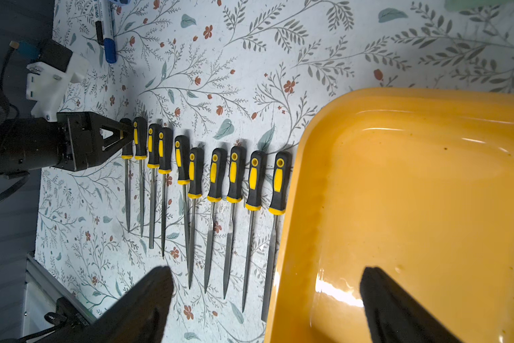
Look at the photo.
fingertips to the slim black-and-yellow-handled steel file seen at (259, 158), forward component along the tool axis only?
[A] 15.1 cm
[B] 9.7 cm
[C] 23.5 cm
A

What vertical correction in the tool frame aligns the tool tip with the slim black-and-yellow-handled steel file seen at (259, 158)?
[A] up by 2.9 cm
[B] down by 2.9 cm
B

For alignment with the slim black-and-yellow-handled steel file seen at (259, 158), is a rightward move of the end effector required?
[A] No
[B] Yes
A

